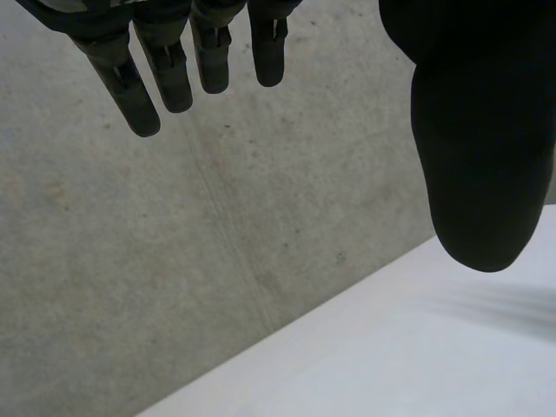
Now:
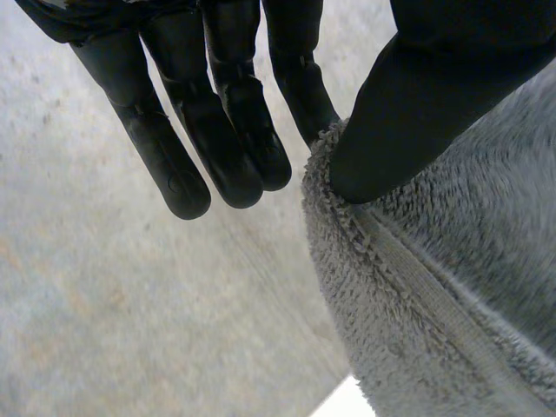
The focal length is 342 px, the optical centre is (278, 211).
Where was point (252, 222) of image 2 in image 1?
[221, 154]
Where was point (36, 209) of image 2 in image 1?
out of view
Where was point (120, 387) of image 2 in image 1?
[39, 284]
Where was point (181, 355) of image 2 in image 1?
[113, 267]
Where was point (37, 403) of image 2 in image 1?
out of view
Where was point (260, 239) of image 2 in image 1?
[225, 173]
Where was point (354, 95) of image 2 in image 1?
hidden
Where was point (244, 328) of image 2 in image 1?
[186, 257]
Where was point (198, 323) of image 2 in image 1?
[139, 240]
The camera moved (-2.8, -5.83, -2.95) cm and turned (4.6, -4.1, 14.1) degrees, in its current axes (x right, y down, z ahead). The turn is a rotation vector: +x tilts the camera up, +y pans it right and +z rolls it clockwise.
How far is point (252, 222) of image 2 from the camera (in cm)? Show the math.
Match in image 1: (221, 154)
Lens distortion: small
Corrected for the turn = (221, 154) rotated by (-4.6, 4.1, -14.1) degrees = (237, 194)
Shift in y = 194 - 222 = -28 px
Pixels from centre = 194 - 211 = -17 px
Depth = (focal length · move down - pixels from centre · move ahead) / shift = (342 · (-5.83) - (-17) · (-2.95)) / (-28) = (-1993.86 - 50.15) / (-28) = -2044.01 / (-28) = 73.0 cm
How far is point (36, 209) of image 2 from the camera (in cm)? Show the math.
Match in image 1: out of view, so can't triangulate
Estimated depth ≈ 61.1 cm
